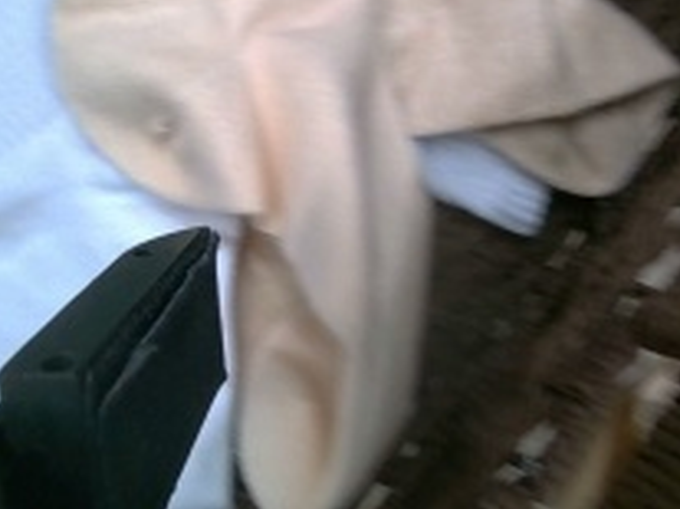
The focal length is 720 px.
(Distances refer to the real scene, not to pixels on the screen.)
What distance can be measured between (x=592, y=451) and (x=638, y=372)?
0.019 meters

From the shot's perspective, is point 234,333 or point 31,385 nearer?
point 31,385

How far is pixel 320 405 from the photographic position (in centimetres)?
17.3

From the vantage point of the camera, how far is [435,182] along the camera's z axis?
0.207 m

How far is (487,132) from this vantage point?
0.653ft

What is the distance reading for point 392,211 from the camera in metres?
0.192

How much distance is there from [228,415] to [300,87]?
0.275 feet

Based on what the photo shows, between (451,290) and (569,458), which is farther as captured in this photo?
(451,290)

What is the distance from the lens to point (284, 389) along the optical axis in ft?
0.620

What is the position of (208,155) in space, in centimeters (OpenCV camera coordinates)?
(-3.0, -2.3, 17.0)

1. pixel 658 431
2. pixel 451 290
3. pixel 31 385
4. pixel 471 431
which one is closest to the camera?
pixel 31 385

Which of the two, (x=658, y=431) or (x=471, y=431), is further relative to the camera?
(x=471, y=431)

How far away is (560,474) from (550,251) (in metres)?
0.087

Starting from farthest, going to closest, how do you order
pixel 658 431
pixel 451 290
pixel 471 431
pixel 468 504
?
pixel 451 290
pixel 471 431
pixel 468 504
pixel 658 431

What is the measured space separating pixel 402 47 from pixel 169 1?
65 millimetres

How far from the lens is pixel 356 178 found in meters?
0.157

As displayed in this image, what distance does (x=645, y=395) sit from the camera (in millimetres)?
138

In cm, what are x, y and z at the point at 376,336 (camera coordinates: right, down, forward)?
(0.9, 1.9, 16.5)

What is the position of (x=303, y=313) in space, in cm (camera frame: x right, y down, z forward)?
(-0.9, 1.6, 19.8)

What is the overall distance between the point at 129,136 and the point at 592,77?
0.410 feet

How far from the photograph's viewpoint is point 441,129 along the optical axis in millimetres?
198

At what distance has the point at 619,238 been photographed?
184mm

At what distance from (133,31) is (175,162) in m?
0.033
